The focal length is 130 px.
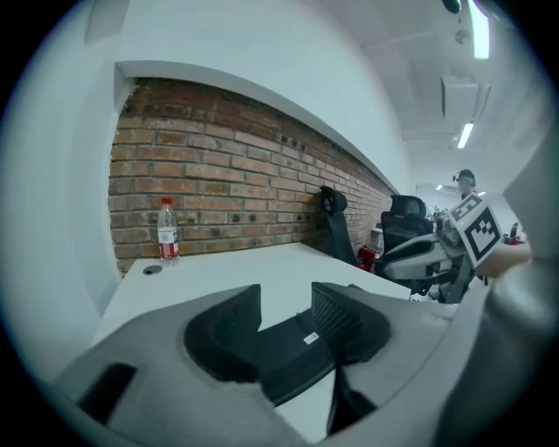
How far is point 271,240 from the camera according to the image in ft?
2.227

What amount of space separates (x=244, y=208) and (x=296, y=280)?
1.206 feet

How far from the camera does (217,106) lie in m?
0.404

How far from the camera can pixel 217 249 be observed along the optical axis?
0.524 m

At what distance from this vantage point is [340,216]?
2.767 feet

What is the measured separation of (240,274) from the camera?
1.310 feet

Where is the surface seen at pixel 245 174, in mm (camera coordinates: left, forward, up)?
(160, 543, 206)

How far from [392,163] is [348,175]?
1253 millimetres

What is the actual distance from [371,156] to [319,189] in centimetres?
66.9

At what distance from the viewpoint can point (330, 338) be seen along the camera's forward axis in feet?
0.206

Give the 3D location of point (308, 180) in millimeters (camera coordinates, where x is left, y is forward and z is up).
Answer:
(-154, 765, 249)

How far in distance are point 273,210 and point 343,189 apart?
685mm

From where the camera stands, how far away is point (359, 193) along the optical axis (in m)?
1.217

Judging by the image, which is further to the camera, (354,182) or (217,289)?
(354,182)

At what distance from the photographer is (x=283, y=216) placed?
2.292 ft

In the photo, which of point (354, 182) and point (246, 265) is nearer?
point (246, 265)

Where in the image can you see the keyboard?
[297, 345]

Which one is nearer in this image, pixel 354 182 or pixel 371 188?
pixel 354 182
